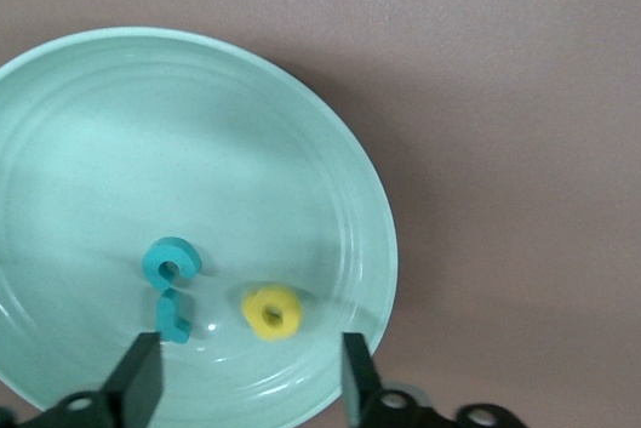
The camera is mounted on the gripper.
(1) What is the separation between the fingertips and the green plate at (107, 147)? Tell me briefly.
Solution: Distance from the claw tips to the green plate at (107, 147) is estimated at 10.6 centimeters.
